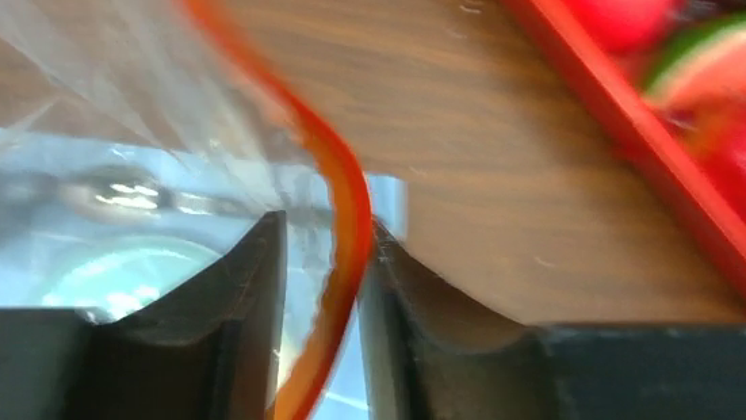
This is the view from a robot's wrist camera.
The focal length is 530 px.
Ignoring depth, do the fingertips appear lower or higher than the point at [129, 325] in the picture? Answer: higher
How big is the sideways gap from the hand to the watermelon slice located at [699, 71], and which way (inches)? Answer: 9.2 inches to the right
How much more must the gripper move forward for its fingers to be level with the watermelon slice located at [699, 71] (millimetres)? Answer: 169 millimetres
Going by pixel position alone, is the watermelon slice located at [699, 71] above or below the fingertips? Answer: above
